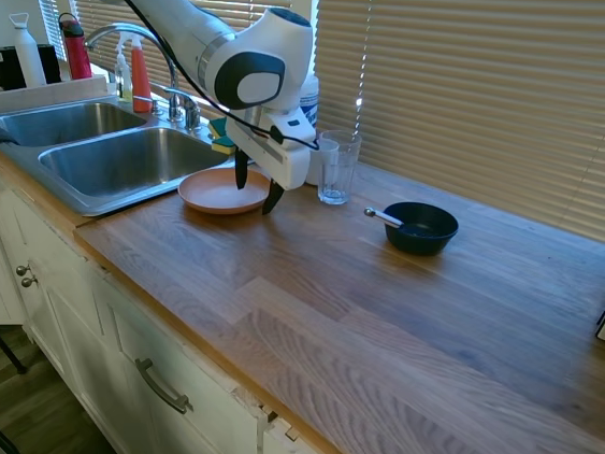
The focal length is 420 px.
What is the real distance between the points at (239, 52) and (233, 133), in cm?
23.9
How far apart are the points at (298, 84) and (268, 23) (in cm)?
10.1
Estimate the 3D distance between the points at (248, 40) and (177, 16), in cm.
10.9
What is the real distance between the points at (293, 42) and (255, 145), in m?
0.197
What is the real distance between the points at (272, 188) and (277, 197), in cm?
2.8
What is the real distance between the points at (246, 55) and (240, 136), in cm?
22.4
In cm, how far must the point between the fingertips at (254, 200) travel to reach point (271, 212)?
4.9
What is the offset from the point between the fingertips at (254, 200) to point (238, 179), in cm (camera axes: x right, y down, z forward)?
-3.2, -4.2, 0.2
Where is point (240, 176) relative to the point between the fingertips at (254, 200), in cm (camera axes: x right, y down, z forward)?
-2.7, -4.5, -0.7
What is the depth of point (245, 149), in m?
0.767
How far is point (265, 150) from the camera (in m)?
0.720
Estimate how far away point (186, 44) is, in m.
0.600
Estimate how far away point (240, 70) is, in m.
0.553
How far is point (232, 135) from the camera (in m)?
0.787
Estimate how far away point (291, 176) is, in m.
0.685
